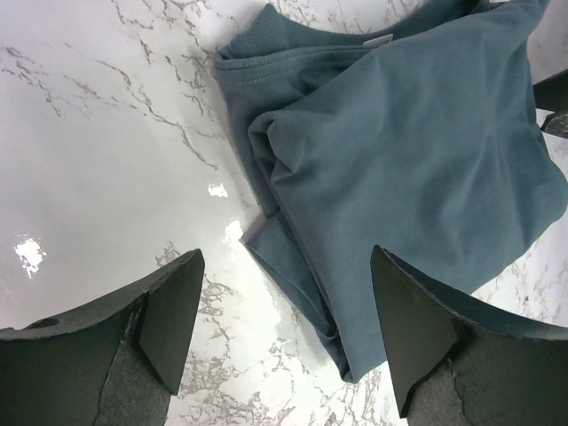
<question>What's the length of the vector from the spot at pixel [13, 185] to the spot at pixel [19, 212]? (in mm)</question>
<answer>12</answer>
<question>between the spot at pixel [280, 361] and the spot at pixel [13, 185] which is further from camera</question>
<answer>spot at pixel [280, 361]</answer>
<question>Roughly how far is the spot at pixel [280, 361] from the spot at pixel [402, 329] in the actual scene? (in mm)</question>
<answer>139</answer>
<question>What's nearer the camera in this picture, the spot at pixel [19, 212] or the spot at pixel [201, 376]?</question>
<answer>spot at pixel [19, 212]</answer>
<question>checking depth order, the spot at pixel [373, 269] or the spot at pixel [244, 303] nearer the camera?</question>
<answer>spot at pixel [373, 269]</answer>
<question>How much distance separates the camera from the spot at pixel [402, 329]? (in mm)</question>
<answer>109</answer>
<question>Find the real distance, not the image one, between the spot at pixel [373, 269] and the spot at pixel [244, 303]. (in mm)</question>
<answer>91</answer>
